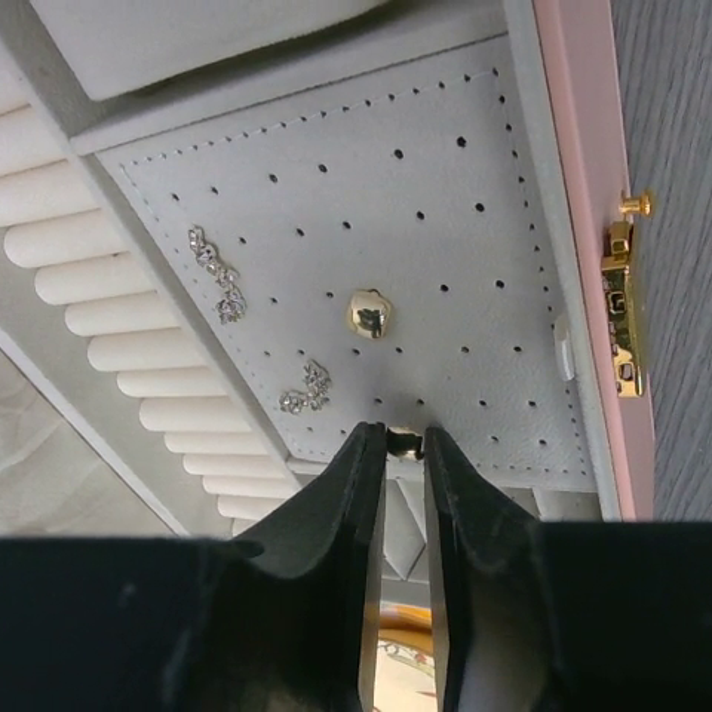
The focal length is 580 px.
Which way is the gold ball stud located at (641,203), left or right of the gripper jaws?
right
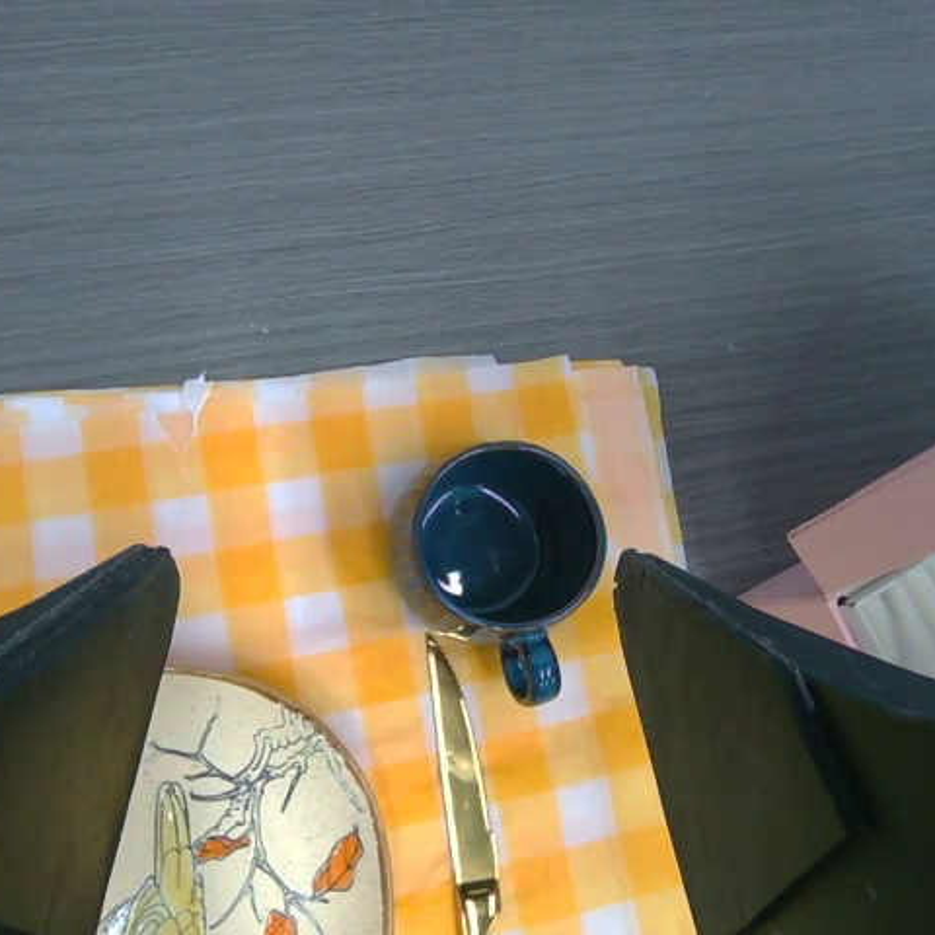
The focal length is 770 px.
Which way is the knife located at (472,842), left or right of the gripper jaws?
right
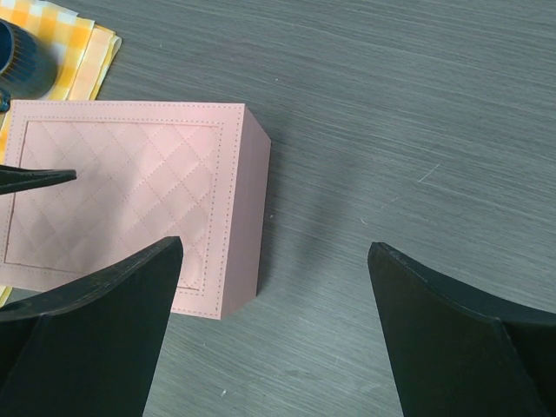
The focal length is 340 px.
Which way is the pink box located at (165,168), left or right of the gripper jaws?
left
